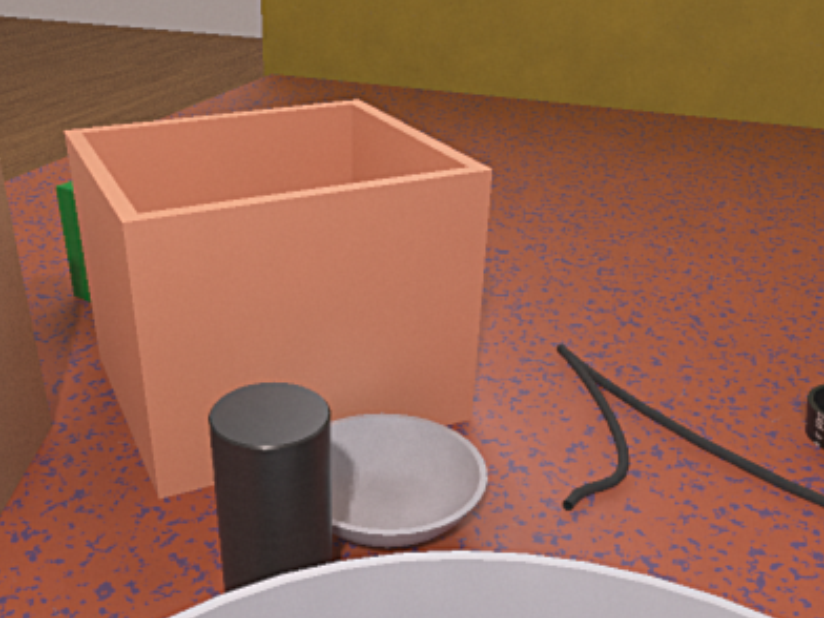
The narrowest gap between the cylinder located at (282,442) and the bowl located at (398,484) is 0.7 cm.
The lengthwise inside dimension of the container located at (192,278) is 14.9 cm.
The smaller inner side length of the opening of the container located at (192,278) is 12.8 cm.
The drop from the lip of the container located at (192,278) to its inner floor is 12.4 cm.
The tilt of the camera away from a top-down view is 64 deg.
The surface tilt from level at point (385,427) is 58 deg.
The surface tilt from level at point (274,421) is 0 deg.
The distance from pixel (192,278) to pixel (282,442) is 10.4 cm.
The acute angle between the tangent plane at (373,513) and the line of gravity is 90 deg.
